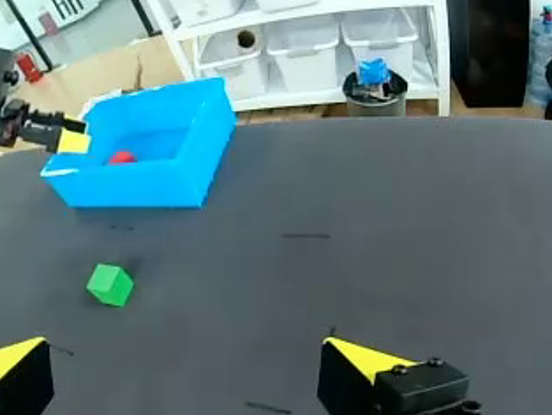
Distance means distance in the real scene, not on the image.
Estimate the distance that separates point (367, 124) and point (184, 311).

30.0 cm

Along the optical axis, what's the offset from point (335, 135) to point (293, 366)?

-17.4 cm

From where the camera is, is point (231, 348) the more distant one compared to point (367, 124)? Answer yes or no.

no

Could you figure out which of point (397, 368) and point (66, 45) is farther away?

point (66, 45)

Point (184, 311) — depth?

32.0 cm

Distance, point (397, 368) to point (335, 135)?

37.9 cm

